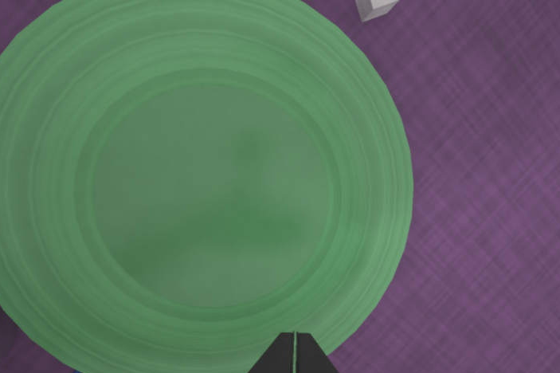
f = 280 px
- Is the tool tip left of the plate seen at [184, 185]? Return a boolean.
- False
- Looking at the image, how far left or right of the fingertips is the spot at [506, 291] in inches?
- 6.9 inches to the right
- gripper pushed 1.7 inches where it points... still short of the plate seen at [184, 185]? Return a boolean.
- True
